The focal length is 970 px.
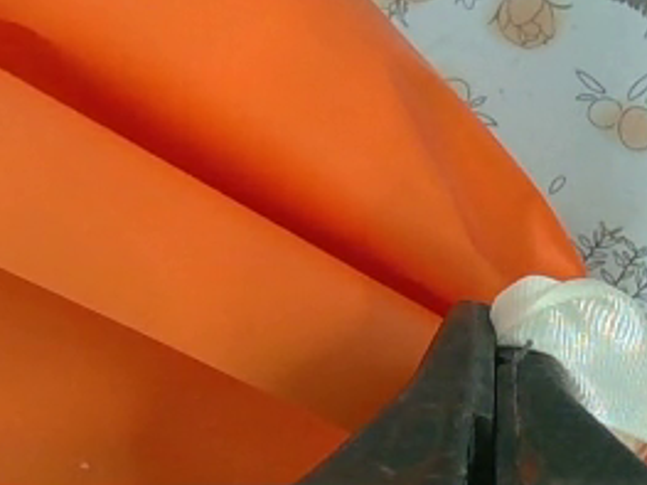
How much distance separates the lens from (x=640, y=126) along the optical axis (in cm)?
25.3

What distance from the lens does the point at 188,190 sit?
14.8 cm

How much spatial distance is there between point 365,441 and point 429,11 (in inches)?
7.52

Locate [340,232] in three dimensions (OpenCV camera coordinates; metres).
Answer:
(0.004, -0.002, 0.178)

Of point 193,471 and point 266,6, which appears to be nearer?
point 193,471

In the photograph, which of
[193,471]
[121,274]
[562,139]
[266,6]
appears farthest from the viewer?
[562,139]

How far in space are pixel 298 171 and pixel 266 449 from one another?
4.9 cm

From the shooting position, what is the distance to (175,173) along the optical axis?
149 millimetres

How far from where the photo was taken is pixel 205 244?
14.5cm

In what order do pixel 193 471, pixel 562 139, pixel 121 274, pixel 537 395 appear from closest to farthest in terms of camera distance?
pixel 537 395
pixel 121 274
pixel 193 471
pixel 562 139

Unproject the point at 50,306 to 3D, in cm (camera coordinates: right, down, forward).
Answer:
(-3.9, 0.9, 15.0)

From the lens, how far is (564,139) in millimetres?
253

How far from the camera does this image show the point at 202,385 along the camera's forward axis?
0.155m

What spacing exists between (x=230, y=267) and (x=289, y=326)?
0.040ft

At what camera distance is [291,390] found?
143 millimetres

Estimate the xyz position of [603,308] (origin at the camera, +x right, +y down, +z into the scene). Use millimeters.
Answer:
(39, 9, 129)

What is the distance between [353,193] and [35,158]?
0.059m

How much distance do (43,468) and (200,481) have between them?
24 mm

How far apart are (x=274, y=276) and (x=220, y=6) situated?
0.058 meters

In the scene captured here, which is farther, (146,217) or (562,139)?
(562,139)

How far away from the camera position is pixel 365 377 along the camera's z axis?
14.8 centimetres

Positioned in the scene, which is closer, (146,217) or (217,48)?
(146,217)

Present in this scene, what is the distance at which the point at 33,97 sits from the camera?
5.61 inches
